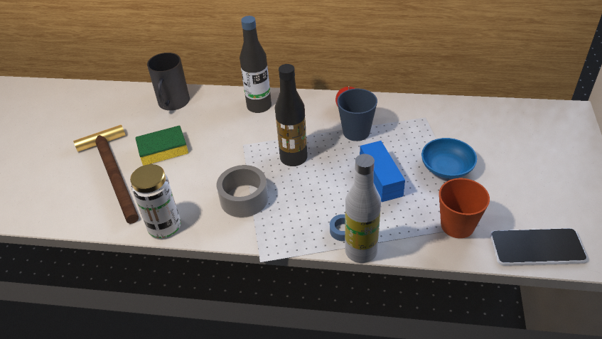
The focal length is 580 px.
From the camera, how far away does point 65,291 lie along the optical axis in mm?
557

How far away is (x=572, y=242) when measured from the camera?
1.058m

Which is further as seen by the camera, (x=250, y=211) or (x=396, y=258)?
(x=250, y=211)

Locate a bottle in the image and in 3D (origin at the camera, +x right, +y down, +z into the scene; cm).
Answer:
(291,119), at (-2.0, -9.8, 115.0)

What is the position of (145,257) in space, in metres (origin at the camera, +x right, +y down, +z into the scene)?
(-0.543, 0.307, 2.028)

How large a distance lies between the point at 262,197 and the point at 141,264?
1.027 m

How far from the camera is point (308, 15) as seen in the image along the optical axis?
1.471 metres

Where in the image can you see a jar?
[155,200]

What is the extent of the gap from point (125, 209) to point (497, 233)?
2.346 feet

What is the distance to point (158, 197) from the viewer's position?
104.2 centimetres

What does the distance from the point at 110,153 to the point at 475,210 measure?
0.771 m

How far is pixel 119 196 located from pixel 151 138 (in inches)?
6.51

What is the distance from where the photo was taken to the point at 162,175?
1038 mm

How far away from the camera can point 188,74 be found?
1.655 m

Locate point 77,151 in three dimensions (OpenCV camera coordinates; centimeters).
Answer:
(-50.4, -4.0, 131.1)

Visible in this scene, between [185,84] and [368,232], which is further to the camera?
[185,84]

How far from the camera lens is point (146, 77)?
1683mm

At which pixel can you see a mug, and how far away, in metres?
[168,81], 1.340 metres

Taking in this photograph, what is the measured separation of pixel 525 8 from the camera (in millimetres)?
1379

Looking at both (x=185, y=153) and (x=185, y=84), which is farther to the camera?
(x=185, y=84)
